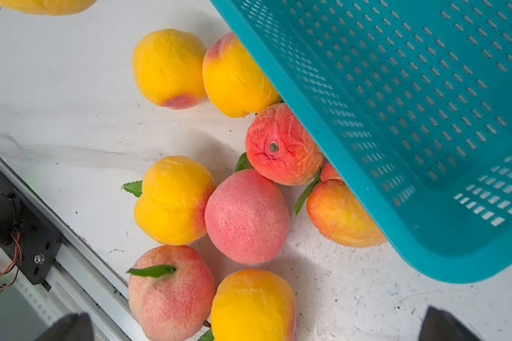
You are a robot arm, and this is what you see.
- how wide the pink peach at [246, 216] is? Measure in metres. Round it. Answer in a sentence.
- The pink peach at [246, 216] is roughly 0.07 metres across.
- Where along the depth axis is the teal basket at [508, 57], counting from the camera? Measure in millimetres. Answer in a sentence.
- Measured from the camera, the teal basket at [508, 57] is 280 millimetres away.
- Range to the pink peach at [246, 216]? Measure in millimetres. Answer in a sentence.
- The pink peach at [246, 216] lies at roughly 280 millimetres from the camera.
